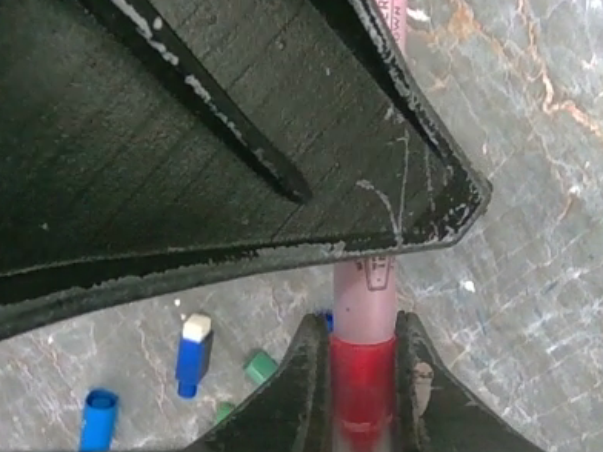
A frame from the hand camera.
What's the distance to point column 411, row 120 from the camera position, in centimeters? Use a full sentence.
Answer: The estimated depth of point column 411, row 120 from the camera is 9.9 centimeters.
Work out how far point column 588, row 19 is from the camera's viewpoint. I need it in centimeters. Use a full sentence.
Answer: In this image, the depth of point column 588, row 19 is roughly 23.2 centimeters.
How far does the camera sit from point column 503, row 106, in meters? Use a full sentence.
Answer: The distance from the camera to point column 503, row 106 is 0.249 meters.
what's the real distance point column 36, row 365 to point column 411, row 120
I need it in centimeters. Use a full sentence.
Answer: The vector from point column 36, row 365 to point column 411, row 120 has a length of 29.6 centimeters.
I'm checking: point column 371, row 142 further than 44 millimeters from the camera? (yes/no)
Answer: Yes
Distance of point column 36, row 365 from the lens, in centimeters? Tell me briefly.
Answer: Point column 36, row 365 sits 34.2 centimeters from the camera.
